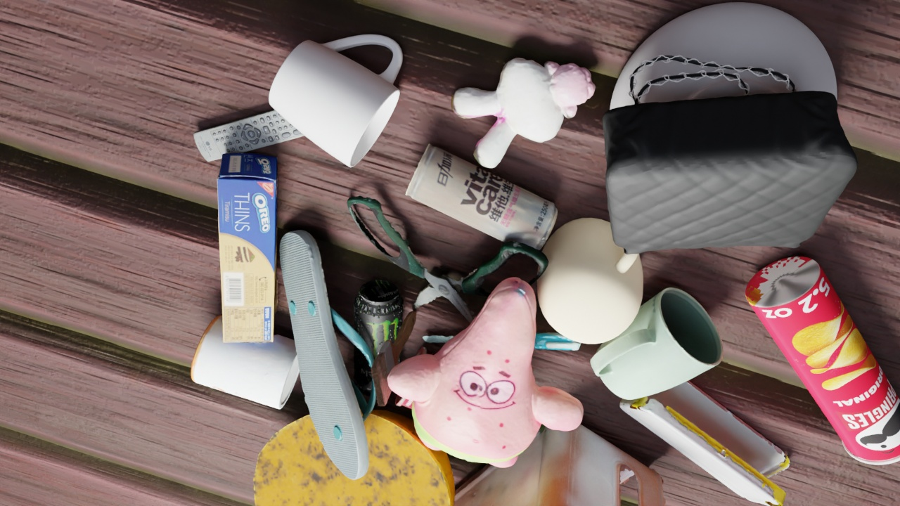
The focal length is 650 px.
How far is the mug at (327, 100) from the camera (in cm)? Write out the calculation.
Endpoints: (389, 37), (313, 143)
True size: about 11.4 cm
Size in the image = sqrt((389 - 313)^2 + (143 - 37)^2) = 130 px
Depth = focal length * true size / size in the image = 650 * 11.4 / 130 = 57.0 cm
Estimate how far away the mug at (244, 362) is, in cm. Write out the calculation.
Endpoints: (197, 345), (297, 378)
True size: about 12.3 cm
Size in the image = sqrt((297 - 197)^2 + (378 - 345)^2) = 105 px
Depth = focal length * true size / size in the image = 650 * 12.3 / 105 = 76.1 cm
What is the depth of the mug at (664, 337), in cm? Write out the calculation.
Endpoints: (607, 387), (708, 314)
True size: about 12.2 cm
Size in the image = sqrt((708 - 607)^2 + (387 - 314)^2) = 125 px
Depth = focal length * true size / size in the image = 650 * 12.2 / 125 = 63.4 cm
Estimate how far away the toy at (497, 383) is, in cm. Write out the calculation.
Endpoints: (387, 385), (535, 300)
True size: about 16.4 cm
Size in the image = sqrt((535 - 387)^2 + (385 - 300)^2) = 171 px
Depth = focal length * true size / size in the image = 650 * 16.4 / 171 = 62.3 cm
